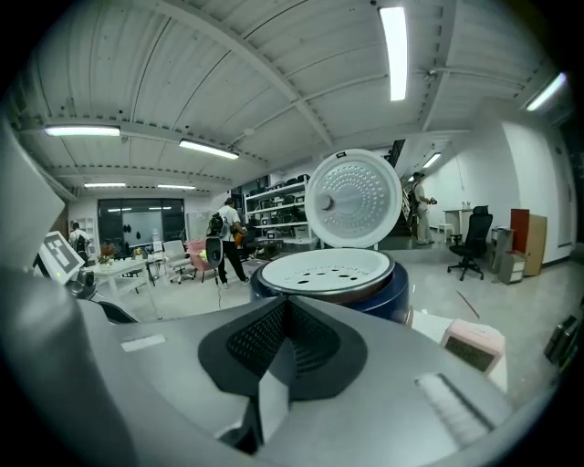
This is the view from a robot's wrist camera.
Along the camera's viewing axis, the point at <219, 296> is 1.85 meters out.
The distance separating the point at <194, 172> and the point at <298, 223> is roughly 3.52 meters.
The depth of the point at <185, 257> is 2.72 meters.
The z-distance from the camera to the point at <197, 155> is 2.70 meters.
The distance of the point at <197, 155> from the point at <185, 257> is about 2.43 meters.
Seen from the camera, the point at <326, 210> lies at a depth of 0.39 meters.
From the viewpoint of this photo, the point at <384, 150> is 3.80 meters away.
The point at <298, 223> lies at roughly 2.94 meters from the camera.
